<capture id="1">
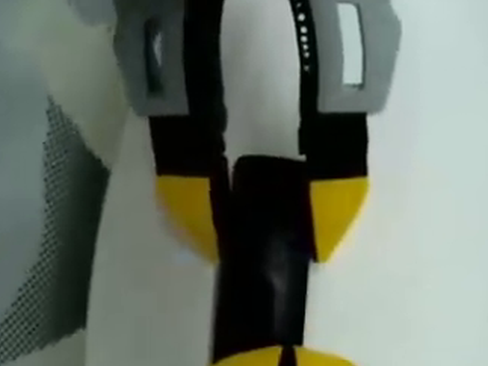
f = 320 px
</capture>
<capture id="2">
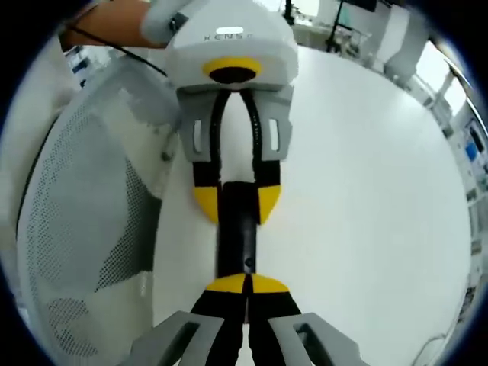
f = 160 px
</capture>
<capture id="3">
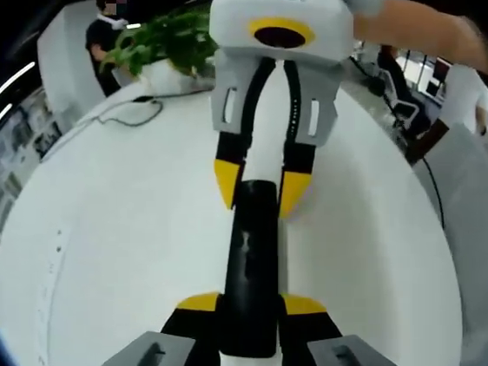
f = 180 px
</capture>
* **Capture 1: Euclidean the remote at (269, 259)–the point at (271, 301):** 1.9 centimetres.
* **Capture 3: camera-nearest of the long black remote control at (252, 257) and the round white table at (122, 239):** The long black remote control.
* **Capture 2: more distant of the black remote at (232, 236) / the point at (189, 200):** The point at (189, 200).
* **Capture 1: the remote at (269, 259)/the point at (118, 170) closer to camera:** The remote at (269, 259).
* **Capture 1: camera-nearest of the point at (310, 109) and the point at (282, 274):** The point at (310, 109).
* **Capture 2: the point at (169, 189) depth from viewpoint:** 18.8 centimetres.
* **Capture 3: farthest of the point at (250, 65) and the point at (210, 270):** The point at (210, 270).
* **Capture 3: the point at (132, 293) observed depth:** 13.2 centimetres.
